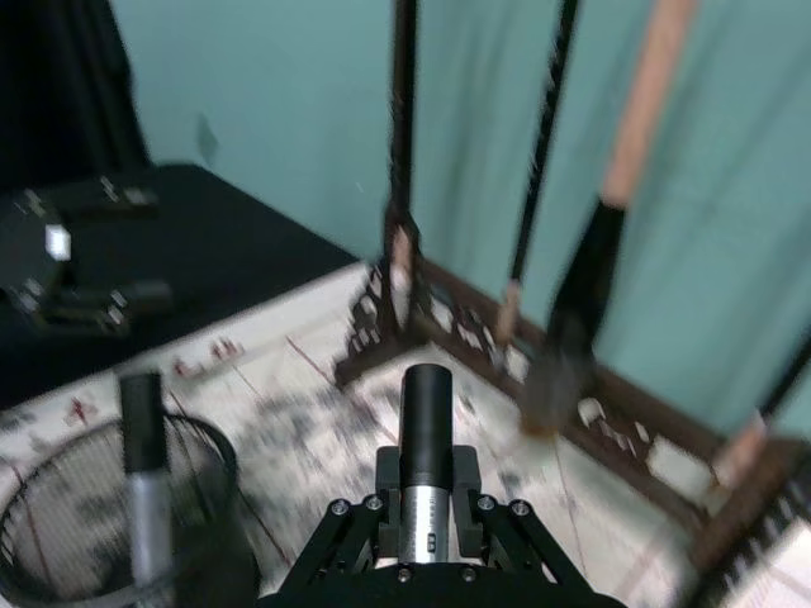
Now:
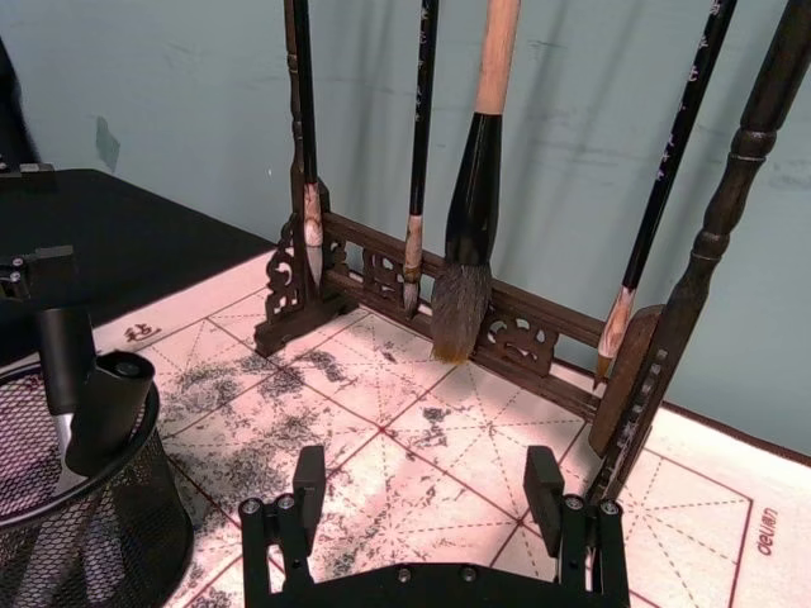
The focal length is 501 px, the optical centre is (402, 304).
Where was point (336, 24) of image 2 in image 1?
[442, 47]
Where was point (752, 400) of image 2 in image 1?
out of view
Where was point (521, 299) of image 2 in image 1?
[625, 391]
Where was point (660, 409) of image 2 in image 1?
hidden
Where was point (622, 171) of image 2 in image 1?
[758, 242]
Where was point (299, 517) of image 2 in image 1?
on the gripper
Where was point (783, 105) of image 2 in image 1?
out of view
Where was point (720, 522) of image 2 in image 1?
out of view
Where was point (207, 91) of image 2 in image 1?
[304, 102]
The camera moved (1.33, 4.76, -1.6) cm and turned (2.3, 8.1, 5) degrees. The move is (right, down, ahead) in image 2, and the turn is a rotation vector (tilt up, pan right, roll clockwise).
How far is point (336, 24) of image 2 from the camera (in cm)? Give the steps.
Same point in image 1: (442, 47)
Lens distortion: small
With the camera's turn undone = (442, 47) rotated by (-2.3, -8.1, -5) degrees = (350, 72)
Parallax in y = 72 - 24 = 48 px
Pixels from centre = 72 - 304 = -232 px
Depth = (focal length * move down - pixels from centre * move ahead) / parallax = (501 * 4.76 - (-232) * (-1.6)) / 48 = (2384.76 - 371.2) / 48 = 2013.56 / 48 = 41.9 cm
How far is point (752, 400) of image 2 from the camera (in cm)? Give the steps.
Same point in image 1: out of view, so can't triangulate
Estimated depth ~ 32.5 cm
